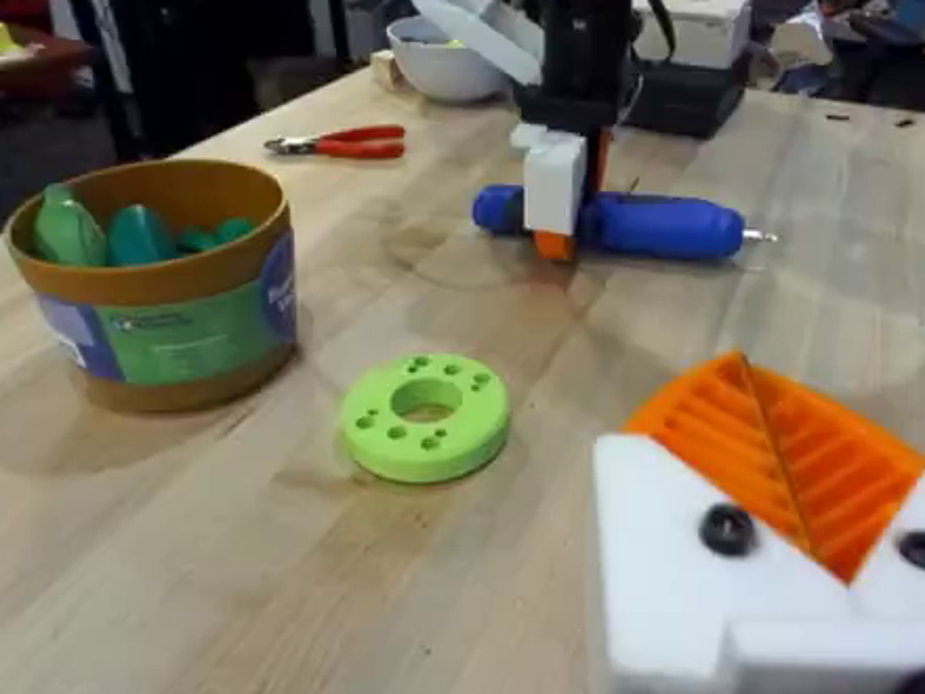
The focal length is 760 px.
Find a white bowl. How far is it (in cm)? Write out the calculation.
Location: (448, 72)
Opposite edges: (388, 31), (485, 97)
Size in the image = √((485 − 388)² + (97 − 31)²) = 117 px
True size ≈ 13.2 cm
Distance from the camera = focal length × true size ÷ size in the image = 760 × 13.2 ÷ 117 = 85.7 cm
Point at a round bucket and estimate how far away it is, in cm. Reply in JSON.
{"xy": [173, 331], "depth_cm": 38.8}
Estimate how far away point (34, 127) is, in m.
3.208
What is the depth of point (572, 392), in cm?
45.1
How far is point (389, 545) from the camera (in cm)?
35.5
